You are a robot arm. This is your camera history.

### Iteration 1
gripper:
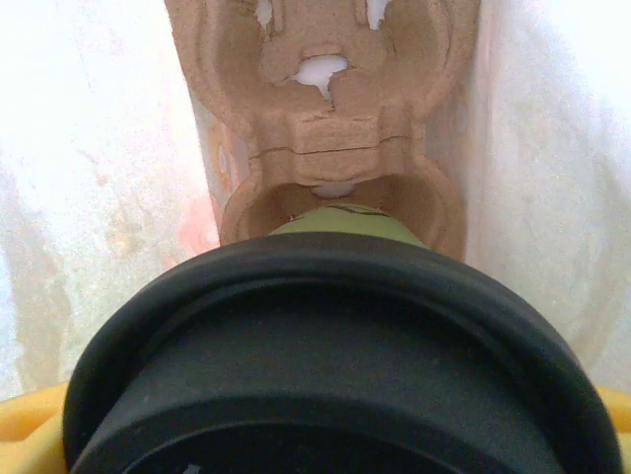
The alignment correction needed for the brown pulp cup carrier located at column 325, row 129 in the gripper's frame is 0.1 inches right and 1.8 inches up.

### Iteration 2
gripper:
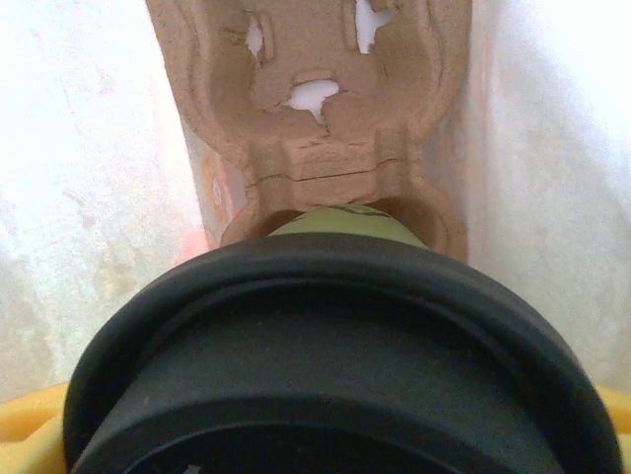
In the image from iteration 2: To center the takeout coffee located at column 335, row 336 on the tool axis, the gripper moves 0.1 inches right and 1.5 inches up.
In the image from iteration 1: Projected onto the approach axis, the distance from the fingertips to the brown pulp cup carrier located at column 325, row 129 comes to 3.2 inches.
